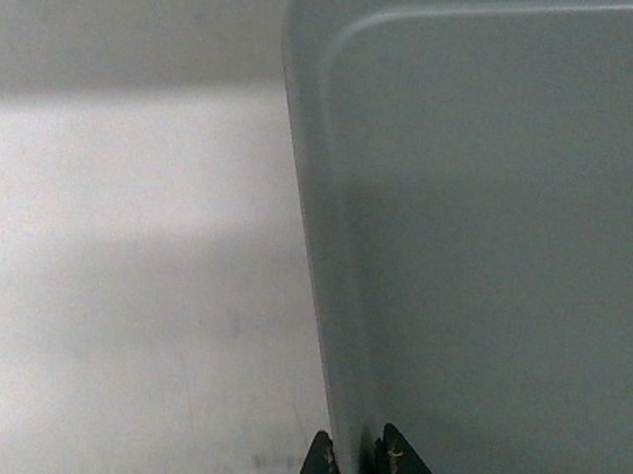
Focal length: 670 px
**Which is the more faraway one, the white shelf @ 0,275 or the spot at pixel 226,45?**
the spot at pixel 226,45

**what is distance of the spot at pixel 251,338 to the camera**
18.6cm

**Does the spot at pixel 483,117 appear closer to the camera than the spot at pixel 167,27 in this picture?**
yes

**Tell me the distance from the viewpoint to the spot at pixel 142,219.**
20.9cm

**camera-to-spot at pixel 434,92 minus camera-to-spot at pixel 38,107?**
-8.5cm

